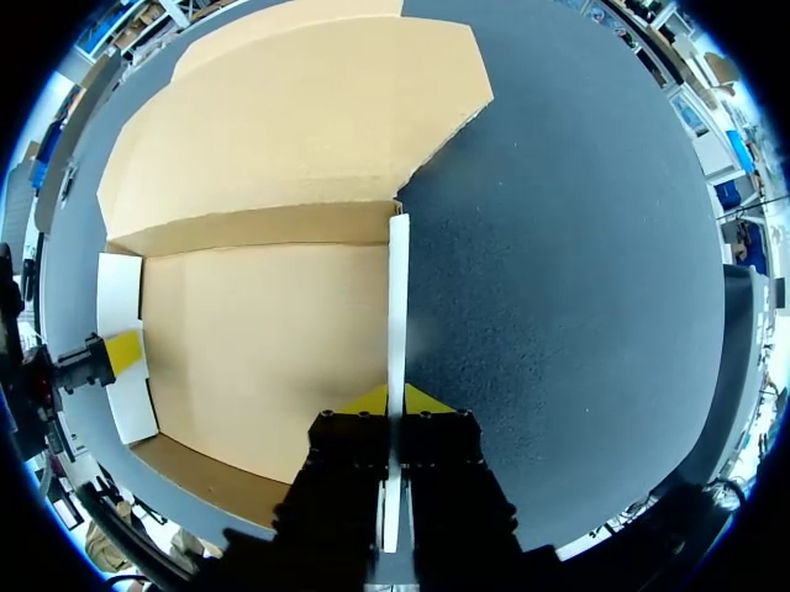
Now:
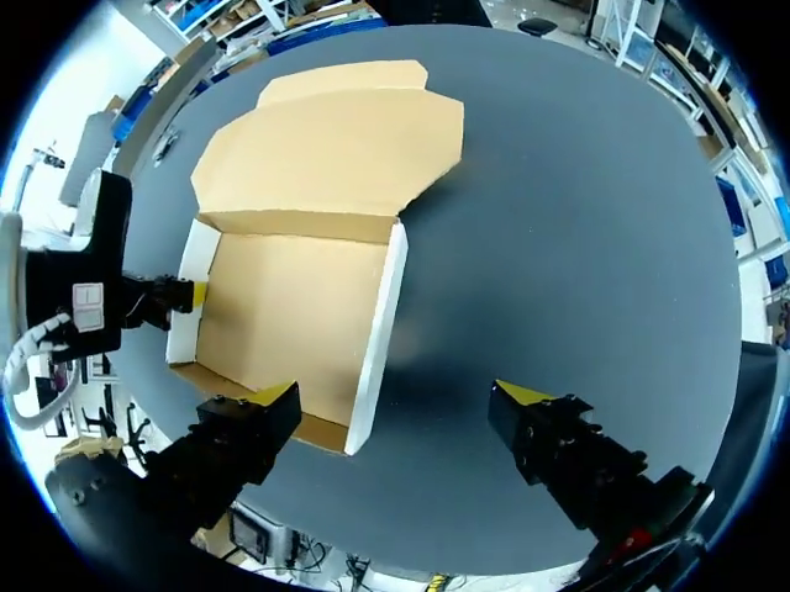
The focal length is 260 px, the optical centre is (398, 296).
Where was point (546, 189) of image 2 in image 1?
[512, 123]
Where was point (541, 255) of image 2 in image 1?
[525, 210]
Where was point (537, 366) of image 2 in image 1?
[544, 356]
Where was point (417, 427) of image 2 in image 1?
hidden
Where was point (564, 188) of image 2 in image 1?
[533, 121]
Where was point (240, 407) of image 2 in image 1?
on the gripper
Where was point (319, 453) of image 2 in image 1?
hidden
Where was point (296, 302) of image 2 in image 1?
[212, 343]
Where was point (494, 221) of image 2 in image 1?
[453, 171]
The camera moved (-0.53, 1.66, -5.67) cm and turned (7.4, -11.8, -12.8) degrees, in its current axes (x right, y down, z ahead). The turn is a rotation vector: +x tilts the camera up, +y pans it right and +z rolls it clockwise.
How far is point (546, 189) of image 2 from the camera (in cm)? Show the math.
In image 1: (512, 123)
Lens distortion: too large to triangulate
Depth by eye ≈ 16.9 cm
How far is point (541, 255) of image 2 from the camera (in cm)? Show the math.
In image 1: (525, 210)
Lens distortion: too large to triangulate
Depth by eye ≈ 16.2 cm
